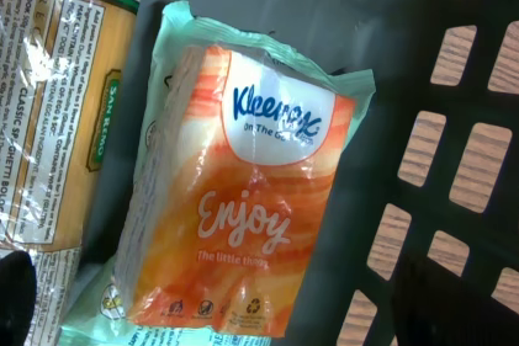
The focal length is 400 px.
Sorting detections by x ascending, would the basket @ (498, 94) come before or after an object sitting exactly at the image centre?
after
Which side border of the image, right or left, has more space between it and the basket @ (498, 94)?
left
